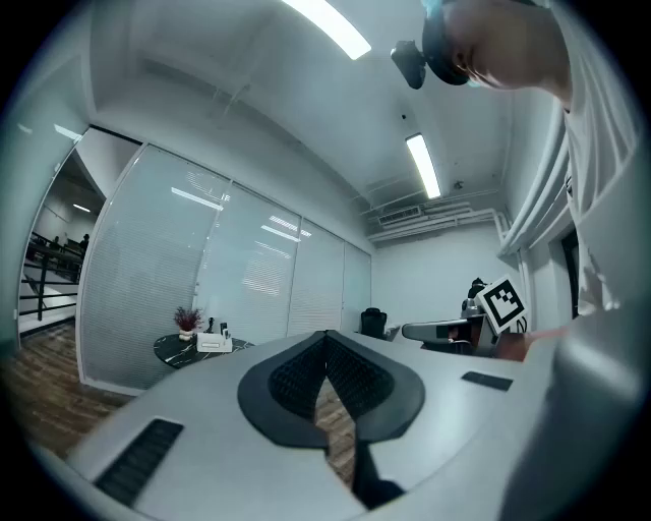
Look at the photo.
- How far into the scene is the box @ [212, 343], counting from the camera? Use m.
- 0.82 m.
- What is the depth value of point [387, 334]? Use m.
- 2.68 m.
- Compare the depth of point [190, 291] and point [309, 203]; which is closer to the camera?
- Point [190, 291].
